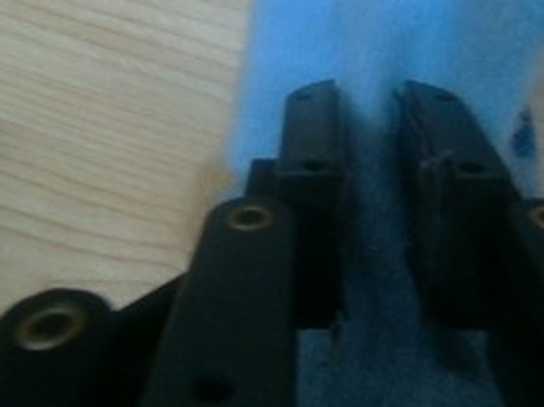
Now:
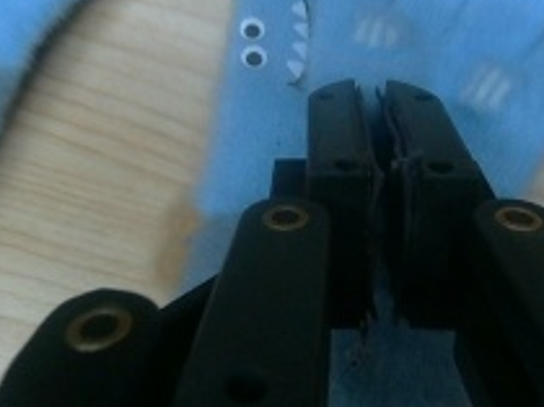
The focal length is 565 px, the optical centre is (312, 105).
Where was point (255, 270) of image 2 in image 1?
on the gripper
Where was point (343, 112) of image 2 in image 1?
on the gripper
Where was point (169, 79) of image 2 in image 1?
out of view
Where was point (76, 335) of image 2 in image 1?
on the gripper
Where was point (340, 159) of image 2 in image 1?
on the gripper
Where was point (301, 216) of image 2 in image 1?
on the gripper
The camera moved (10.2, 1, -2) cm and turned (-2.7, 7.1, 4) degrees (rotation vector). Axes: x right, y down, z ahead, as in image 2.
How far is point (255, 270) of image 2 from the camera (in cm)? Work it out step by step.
Match in image 1: it moves with the camera, so can't triangulate
Depth by eye ~ 6.2 cm
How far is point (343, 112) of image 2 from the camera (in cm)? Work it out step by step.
Match in image 1: it moves with the camera, so can't triangulate
Depth by eye ~ 9.1 cm
